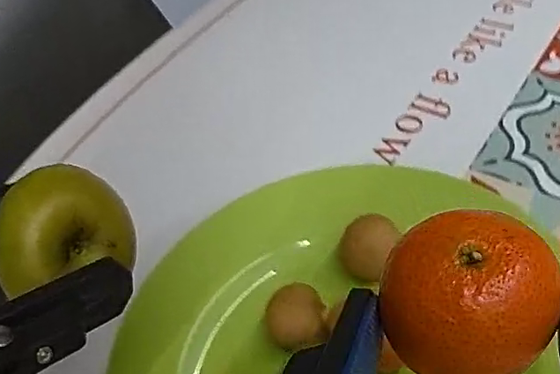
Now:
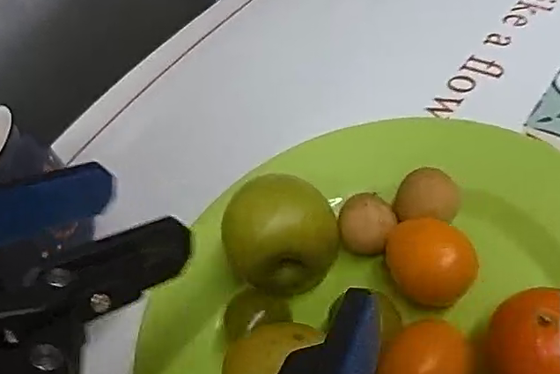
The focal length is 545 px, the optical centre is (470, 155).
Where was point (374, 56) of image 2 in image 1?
[324, 93]
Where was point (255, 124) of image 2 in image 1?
[207, 163]
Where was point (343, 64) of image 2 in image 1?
[293, 102]
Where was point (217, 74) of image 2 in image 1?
[170, 109]
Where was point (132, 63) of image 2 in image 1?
[88, 91]
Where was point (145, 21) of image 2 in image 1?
[101, 49]
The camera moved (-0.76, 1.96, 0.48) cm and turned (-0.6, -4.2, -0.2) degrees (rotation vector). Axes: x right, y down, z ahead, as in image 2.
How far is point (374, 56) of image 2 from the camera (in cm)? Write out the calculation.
Same point in image 1: (324, 93)
Lens distortion: small
Without the rotation = (324, 93) rotated by (0.6, 4.2, 0.2) degrees = (366, 88)
Disparity in y = 88 − 56 = 32 px
Pixels from centre = 88 − 155 = -67 px
Depth = (focal length × move down − pixels from centre × move ahead) ÷ disparity = (545 × 1.96 − (-67) × 0.48) ÷ 32 = (1068.2 − (-32.16)) ÷ 32 = 1100.36 ÷ 32 = 34.4 cm
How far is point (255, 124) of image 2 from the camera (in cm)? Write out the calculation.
Same point in image 1: (207, 163)
Lens distortion: too large to triangulate
Depth ≈ 30.7 cm
